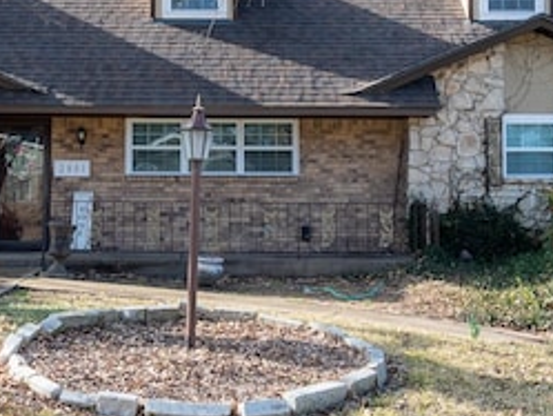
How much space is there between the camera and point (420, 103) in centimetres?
1443

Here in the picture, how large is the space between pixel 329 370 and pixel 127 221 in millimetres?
8173

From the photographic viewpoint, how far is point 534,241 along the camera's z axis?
14553 mm

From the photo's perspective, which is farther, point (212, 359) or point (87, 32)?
point (87, 32)

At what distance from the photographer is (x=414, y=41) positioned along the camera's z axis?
51.7ft

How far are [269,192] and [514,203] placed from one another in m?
4.04

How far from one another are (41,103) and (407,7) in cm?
700

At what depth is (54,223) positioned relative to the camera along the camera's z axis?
45.0ft

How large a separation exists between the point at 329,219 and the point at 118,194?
3.58m

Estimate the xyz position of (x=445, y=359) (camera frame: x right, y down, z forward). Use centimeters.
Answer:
(151, 136, 836)

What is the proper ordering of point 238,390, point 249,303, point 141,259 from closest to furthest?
1. point 238,390
2. point 249,303
3. point 141,259

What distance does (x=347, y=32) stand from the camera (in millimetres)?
15853

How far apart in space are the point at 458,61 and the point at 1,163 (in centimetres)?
790

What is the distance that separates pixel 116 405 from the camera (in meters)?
5.97

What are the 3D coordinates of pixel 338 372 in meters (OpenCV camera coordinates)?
(0.47, 1.29, 7.19)

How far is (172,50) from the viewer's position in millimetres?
15241

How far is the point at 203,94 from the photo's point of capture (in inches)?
570

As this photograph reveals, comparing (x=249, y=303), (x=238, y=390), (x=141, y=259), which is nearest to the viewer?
(x=238, y=390)

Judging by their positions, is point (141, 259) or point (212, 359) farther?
point (141, 259)

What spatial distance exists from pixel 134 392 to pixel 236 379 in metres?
0.86

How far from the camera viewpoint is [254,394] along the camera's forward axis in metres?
6.47

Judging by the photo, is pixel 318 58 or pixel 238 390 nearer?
pixel 238 390

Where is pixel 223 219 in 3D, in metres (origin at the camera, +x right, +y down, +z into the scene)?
(-0.92, 0.18, 15.00)
